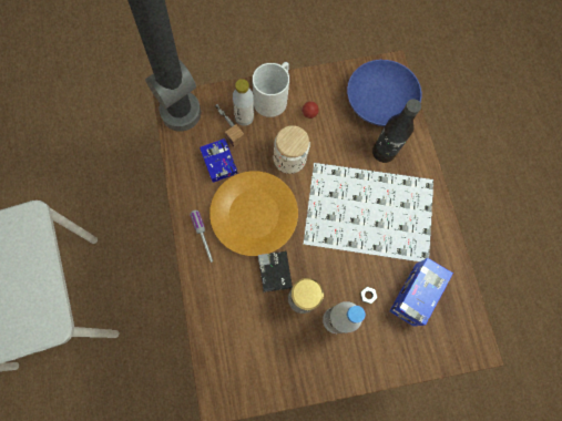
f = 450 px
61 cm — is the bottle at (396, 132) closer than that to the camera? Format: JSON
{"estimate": false}
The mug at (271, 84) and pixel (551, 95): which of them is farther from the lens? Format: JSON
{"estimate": "pixel (551, 95)"}
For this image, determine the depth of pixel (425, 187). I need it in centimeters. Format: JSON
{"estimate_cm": 114}
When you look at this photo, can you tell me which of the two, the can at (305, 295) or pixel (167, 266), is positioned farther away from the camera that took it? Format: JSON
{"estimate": "pixel (167, 266)"}
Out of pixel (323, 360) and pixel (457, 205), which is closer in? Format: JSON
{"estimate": "pixel (323, 360)"}
